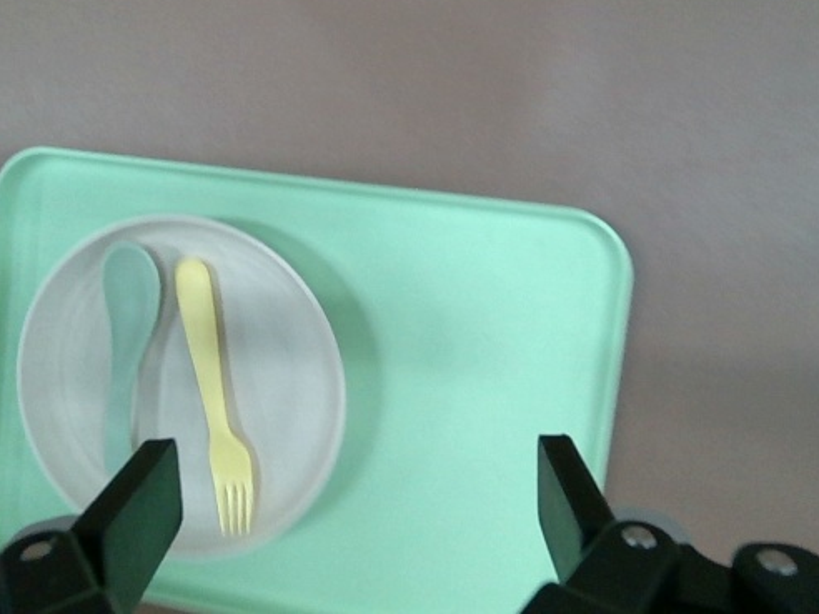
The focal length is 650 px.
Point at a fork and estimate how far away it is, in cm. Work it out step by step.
Pixel: (195, 290)
Endpoints: (191, 257), (243, 533)
Size in pixels = sqrt((243 - 191)^2 + (533 - 257)^2) = 281 px
Actual size: about 16.5 cm
Depth = focal length * actual size / size in pixels = 650 * 16.5 / 281 = 38.2 cm
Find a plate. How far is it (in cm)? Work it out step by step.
Pixel: (285, 365)
Endpoints: (30, 308), (336, 454)
Size in pixels = sqrt((336 - 30)^2 + (454 - 308)^2) = 339 px
Actual size: about 20.1 cm
Depth = focal length * actual size / size in pixels = 650 * 20.1 / 339 = 38.5 cm
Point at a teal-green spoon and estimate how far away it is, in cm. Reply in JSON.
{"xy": [129, 268], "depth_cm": 38.1}
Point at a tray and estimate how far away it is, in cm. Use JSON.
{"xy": [476, 310], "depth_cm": 36.2}
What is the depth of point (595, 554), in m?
0.103
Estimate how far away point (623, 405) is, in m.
0.357
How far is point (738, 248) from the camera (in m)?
0.344
